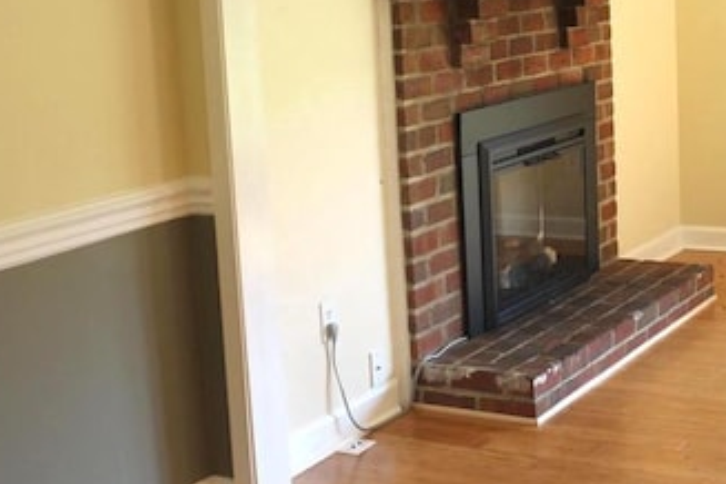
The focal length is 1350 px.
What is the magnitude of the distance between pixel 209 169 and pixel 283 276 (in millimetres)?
490

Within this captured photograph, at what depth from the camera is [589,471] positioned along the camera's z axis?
3620mm

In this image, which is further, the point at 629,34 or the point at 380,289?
the point at 629,34

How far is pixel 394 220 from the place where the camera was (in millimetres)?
4120

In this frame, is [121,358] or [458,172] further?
[458,172]

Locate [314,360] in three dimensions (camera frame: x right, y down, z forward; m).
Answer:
(-0.14, 0.33, 3.83)

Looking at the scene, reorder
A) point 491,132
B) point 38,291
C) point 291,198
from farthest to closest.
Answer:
point 491,132 > point 291,198 > point 38,291

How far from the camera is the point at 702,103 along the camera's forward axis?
607 cm

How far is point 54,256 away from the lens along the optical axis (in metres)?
3.00

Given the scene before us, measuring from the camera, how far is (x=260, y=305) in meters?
3.40

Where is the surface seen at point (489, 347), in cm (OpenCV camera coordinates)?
(40, 34, 430)

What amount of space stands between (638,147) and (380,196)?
205 centimetres

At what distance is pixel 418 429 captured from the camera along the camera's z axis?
4045 millimetres

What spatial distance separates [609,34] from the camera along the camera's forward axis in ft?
17.6

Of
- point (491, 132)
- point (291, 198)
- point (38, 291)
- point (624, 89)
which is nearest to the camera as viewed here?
point (38, 291)

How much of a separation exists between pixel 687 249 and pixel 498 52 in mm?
2085

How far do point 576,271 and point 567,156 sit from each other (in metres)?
0.44

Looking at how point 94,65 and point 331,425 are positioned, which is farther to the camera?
point 331,425

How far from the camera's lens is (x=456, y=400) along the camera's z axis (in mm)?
4139

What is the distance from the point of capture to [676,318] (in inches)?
193

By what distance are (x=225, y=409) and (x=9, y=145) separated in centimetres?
91

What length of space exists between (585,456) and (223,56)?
1491 mm

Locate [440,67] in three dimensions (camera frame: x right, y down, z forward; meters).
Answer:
(0.24, -0.55, 4.23)
